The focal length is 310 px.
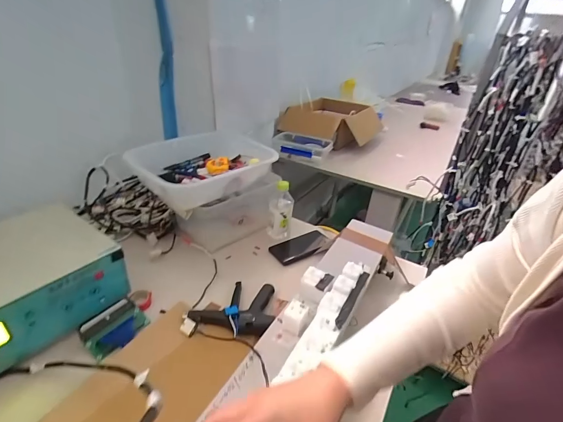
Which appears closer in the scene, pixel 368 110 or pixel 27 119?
pixel 27 119

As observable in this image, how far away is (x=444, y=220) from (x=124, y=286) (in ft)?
3.577

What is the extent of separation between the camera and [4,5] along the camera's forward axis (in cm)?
88.3

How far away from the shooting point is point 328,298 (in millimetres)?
530

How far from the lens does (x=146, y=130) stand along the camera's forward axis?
1220 millimetres

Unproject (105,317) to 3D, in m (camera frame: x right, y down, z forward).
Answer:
(-0.326, 0.196, 0.581)

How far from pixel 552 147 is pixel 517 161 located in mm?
90

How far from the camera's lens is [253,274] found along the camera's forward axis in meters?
0.749

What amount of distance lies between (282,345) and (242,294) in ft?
0.728

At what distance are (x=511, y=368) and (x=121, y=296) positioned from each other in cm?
63.7

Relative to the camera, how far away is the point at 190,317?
0.601 meters

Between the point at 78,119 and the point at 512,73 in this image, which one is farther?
the point at 78,119

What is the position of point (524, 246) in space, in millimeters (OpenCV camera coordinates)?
(209, 31, 270)

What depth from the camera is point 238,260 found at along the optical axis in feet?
2.597

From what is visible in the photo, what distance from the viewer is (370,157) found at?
170.5 cm

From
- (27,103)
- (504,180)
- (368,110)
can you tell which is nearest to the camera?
(504,180)

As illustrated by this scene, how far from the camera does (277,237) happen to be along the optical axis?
0.866 m

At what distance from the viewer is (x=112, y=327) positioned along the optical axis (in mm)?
572

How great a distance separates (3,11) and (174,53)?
485 millimetres

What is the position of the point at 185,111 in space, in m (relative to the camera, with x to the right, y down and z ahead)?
(-0.327, -0.341, 1.074)

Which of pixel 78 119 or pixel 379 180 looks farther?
pixel 379 180

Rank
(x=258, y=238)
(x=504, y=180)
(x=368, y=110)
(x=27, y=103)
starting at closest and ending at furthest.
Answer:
(x=258, y=238) < (x=504, y=180) < (x=27, y=103) < (x=368, y=110)

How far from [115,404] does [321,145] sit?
133.4cm
